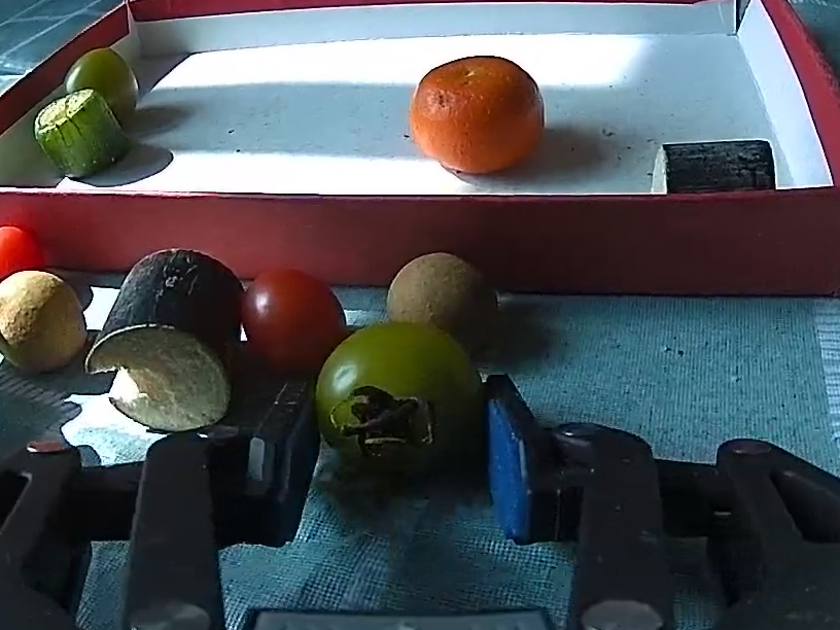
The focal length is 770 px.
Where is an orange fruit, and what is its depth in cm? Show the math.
Pixel: (477, 113)
Edge pixels: (410, 115), (544, 115)
Size in pixels = 544 - 410 = 134 px
Real size: about 4.4 cm
Distance from the camera = focal length * real size / size in pixels = 770 * 4.4 / 134 = 25.3 cm
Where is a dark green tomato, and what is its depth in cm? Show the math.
Pixel: (396, 391)
Edge pixels: (393, 321), (403, 471)
Size in pixels = sqrt((403 - 393)^2 + (471 - 321)^2) = 150 px
Real size: about 2.7 cm
Distance from the camera = focal length * real size / size in pixels = 770 * 2.7 / 150 = 13.9 cm
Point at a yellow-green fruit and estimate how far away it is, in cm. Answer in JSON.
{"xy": [36, 322], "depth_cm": 19.4}
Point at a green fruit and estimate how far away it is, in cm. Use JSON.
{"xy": [99, 71], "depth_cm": 31.1}
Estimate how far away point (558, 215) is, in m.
0.186
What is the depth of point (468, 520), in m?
0.136
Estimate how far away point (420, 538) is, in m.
0.138
